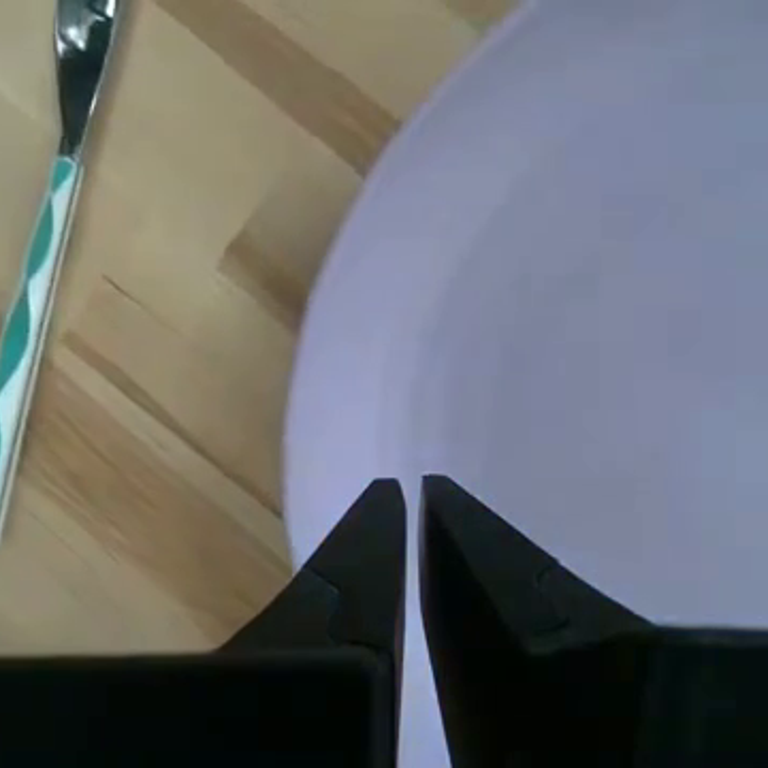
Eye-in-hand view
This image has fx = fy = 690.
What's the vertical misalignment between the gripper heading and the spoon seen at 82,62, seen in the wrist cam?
up 7.2 cm

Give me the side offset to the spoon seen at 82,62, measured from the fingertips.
left 7.8 cm

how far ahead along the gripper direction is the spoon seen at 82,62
about 10.1 cm

